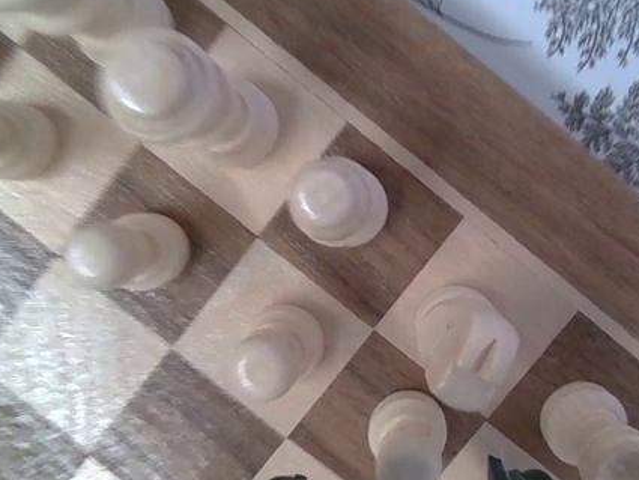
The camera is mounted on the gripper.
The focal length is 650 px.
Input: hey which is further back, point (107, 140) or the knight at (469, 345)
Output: point (107, 140)
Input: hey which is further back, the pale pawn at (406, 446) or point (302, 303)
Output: point (302, 303)
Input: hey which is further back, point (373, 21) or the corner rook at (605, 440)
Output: point (373, 21)
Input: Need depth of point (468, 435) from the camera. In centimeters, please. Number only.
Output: 13.2
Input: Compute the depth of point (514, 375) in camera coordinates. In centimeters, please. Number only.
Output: 13.0
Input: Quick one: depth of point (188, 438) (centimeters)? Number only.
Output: 14.0
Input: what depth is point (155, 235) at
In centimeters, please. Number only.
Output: 12.8
